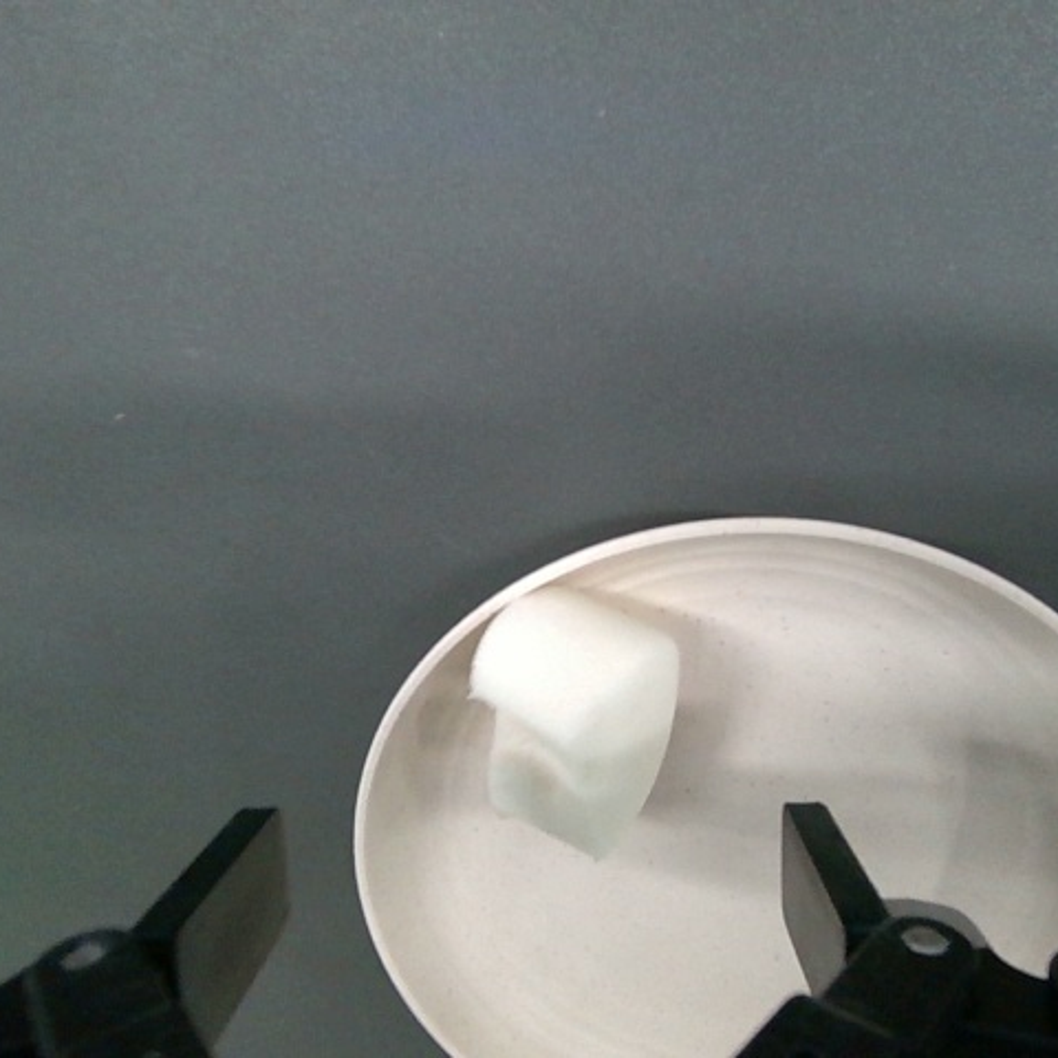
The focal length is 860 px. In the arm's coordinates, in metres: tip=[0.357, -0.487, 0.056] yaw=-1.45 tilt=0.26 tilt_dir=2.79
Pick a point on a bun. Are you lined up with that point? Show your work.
Bun: at (571, 717)
Going straight down, the gripper lands at: (560, 772)
Offset right in the image: about 0.003 m
Offset up in the image: about 0.015 m
Image right, in the arm's axes = (cos(yaw), sin(yaw)) = (cos(-1.45), sin(-1.45)) = (0.121, -0.993)
Image up, in the arm's axes = (-sin(yaw), cos(yaw)) = (0.993, 0.121)
Move = offset right * image right + offset up * image up = 0.003 * (0.121, -0.993) + 0.015 * (0.993, 0.121) = (0.015, -0.001) m
New position = tip + move = (0.357, -0.487) + (0.015, -0.001) = (0.372, -0.488) m
Length of the move = sqrt(0.015^2 + (-0.001)^2) = 0.015 m
Lined up (within 0.02 m)? 0.015 < 0.02, so yes
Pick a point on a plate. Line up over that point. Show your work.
Plate: at (1026, 684)
Going straight down, the gripper lands at: (560, 772)
Offset right in the image: about 0.106 m
Offset up in the image: about 0.014 m
Image right, in the arm's axes = (cos(yaw), sin(yaw)) = (cos(-1.45), sin(-1.45)) = (0.121, -0.993)
Image up, in the arm's axes = (-sin(yaw), cos(yaw)) = (0.993, 0.121)
Move = offset right * image right + offset up * image up = 0.106 * (0.121, -0.993) + 0.014 * (0.993, 0.121) = (0.027, -0.104) m
New position = tip + move = (0.357, -0.487) + (0.027, -0.104) = (0.384, -0.591) m
Length of the move = sqrt(0.027^2 + (-0.104)^2) = 0.107 m
Already lined up (within 0.02 m)? 0.107 >= 0.02, so no
